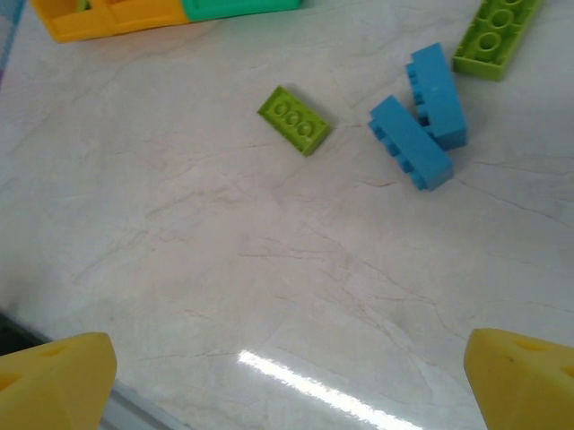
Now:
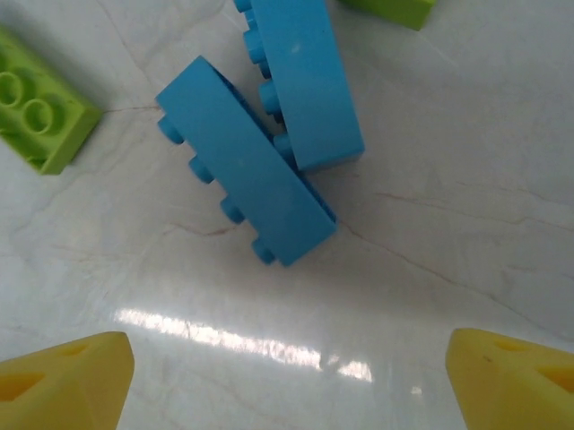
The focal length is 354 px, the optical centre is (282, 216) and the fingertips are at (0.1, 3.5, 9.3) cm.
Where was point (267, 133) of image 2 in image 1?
[421, 124]
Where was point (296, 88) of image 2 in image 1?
[435, 105]
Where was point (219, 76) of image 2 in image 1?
[399, 103]
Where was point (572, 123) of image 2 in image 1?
out of view
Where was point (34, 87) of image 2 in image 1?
[303, 117]
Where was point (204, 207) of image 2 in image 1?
[380, 172]
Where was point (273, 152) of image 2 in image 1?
[423, 132]
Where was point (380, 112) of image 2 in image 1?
[479, 122]
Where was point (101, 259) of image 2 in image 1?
[319, 200]
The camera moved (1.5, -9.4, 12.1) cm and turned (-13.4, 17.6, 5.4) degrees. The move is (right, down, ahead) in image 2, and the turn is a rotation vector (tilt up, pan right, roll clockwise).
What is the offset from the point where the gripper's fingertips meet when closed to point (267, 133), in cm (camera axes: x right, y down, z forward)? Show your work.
Match in image 1: (421, 124)
Lens distortion: small
Without the rotation = (421, 124) rotated by (13.4, -17.6, -5.4) degrees = (299, 29)
Parallax in y = 29 - 133 = -104 px
Pixels from centre = 29 - 216 = -187 px
Depth = (focal length * move down - pixels from centre * move ahead) / parallax = (354 * (-9.4) - (-187) * 12.1) / (-104) = (-3327.6 - (-2262.7)) / (-104) = -1064.9 / (-104) = 10.2 cm
Right of the camera = (x - centre x) * depth / focal length = (267 - 282) * 10.2 / 354 = -0.4 cm
Down from the camera = (y - centre y) * depth / focal length = (133 - 216) * 10.2 / 354 = -2.4 cm
From the fingertips = (right, down, depth) - fingertips = (-0.4, -2.4, 10.2) - (0.1, 3.5, 9.3) = (-0.5, -5.9, 0.9) cm
Between the fingers? no
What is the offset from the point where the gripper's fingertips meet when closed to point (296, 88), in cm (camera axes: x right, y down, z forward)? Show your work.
Match in image 1: (435, 105)
Lens distortion: small
Without the rotation = (435, 105) rotated by (13.4, -17.6, -5.4) degrees = (312, 8)
Parallax in y = 8 - 88 = -80 px
Pixels from centre = 8 - 216 = -208 px
Depth = (focal length * move down - pixels from centre * move ahead) / parallax = (354 * (-9.4) - (-208) * 12.1) / (-80) = (-3327.6 - (-2516.8)) / (-80) = -810.8 / (-80) = 10.1 cm
Right of the camera = (x - centre x) * depth / focal length = (296 - 282) * 10.1 / 354 = 0.4 cm
Down from the camera = (y - centre y) * depth / focal length = (88 - 216) * 10.1 / 354 = -3.7 cm
From the fingertips = (right, down, depth) - fingertips = (0.4, -3.7, 10.1) - (0.1, 3.5, 9.3) = (0.3, -7.2, 0.8) cm
Between the fingers? no
